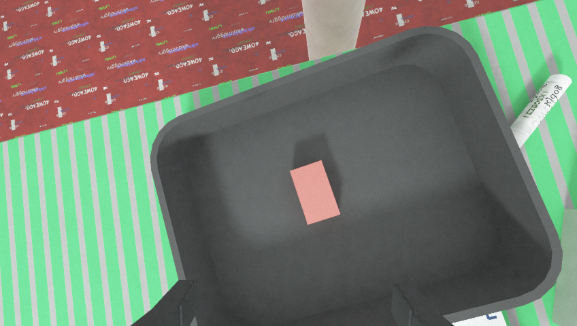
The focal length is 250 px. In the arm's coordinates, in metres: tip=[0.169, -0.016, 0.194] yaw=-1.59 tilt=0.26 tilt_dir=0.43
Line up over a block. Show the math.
Block: at (314, 192)
Going straight down, the gripper lands at: (308, 243)
Gap right in the picture ≈ 0.005 m
Gap up in the picture ≈ 0.041 m
Picture right, in the arm's axes = (cos(yaw), sin(yaw)) = (cos(-1.59), sin(-1.59)) = (-0.019, -1.000)
Picture up, in the arm's axes = (-sin(yaw), cos(yaw)) = (1.000, -0.019)
Move = gap right × picture right + gap up × picture up = 0.005 × (-0.019, -1.000) + 0.041 × (1.000, -0.019) = (0.041, -0.006) m
New position = tip + move = (0.169, -0.016) + (0.041, -0.006) = (0.210, -0.022) m
Length of the move = √(0.041² + (-0.006)²) = 0.041 m
Lined up to begin with (within 0.02 m)? 0.041 ≥ 0.02, so no
